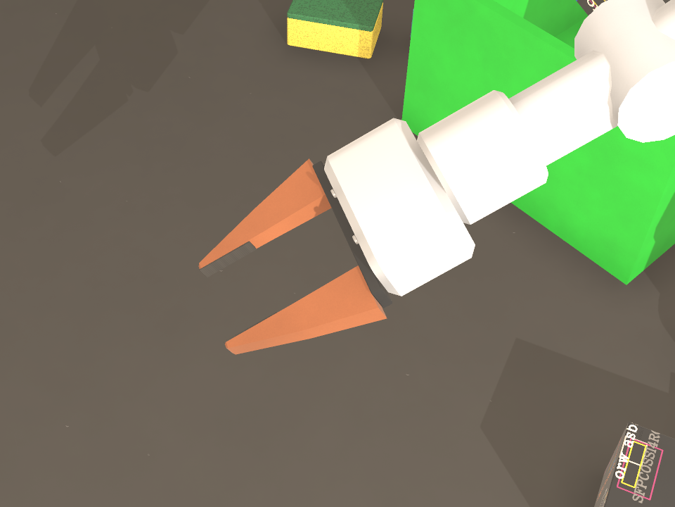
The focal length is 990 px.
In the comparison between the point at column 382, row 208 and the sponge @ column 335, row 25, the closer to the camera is the point at column 382, row 208.
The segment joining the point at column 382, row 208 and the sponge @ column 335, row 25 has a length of 20 inches.
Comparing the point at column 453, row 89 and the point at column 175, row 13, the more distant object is the point at column 175, row 13.
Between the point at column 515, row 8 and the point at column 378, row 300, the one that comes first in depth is the point at column 378, row 300.
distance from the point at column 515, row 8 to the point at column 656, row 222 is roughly 11 inches
